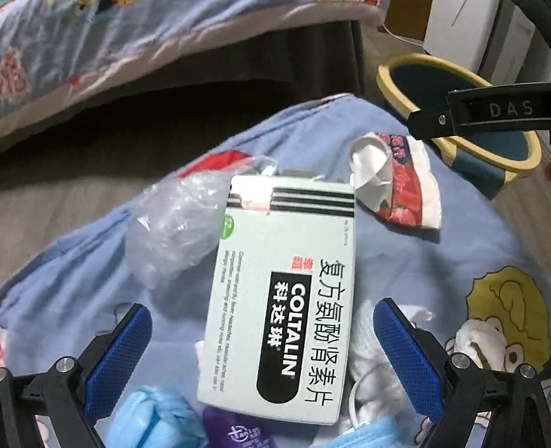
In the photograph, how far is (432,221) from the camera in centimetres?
19.5

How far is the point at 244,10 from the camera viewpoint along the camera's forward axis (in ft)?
0.987

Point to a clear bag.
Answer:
(174, 232)

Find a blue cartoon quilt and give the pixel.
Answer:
(502,245)

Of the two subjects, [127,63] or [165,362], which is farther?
[127,63]

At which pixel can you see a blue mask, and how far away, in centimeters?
(156, 430), 11.3 centimeters

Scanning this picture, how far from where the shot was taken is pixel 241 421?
0.394 ft

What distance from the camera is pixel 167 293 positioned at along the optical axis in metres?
0.181

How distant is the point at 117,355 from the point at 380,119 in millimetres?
305

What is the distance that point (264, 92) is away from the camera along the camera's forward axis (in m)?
0.702

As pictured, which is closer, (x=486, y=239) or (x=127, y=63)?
(x=486, y=239)

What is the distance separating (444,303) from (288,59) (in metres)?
0.460

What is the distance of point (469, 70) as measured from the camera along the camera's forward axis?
0.649 m

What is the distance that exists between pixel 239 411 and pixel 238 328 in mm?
42

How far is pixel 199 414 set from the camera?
0.141 m

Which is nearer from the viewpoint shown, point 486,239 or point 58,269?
point 58,269

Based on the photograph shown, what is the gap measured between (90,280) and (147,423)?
122mm

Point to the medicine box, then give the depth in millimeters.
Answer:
[279, 290], 130 millimeters

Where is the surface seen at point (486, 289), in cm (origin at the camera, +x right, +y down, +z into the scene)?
(17.5, 5.3, 17.6)

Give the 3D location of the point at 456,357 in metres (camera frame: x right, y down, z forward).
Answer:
(0.057, 0.041, 0.065)

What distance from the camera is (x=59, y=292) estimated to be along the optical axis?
0.170 metres
